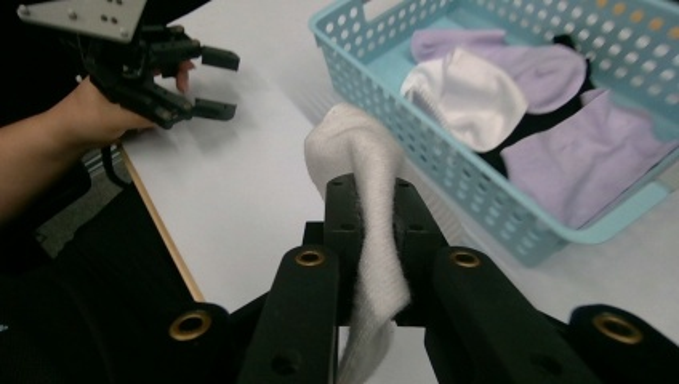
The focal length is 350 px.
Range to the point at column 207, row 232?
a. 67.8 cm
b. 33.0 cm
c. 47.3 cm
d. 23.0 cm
b. 33.0 cm
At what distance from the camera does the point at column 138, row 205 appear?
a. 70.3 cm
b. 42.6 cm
b. 42.6 cm
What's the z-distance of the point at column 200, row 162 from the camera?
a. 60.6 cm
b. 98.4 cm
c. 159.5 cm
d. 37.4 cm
d. 37.4 cm
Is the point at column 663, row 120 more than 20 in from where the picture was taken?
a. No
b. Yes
a. No
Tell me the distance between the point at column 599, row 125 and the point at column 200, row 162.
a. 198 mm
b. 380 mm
b. 380 mm
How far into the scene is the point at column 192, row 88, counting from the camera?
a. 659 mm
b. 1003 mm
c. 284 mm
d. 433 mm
d. 433 mm
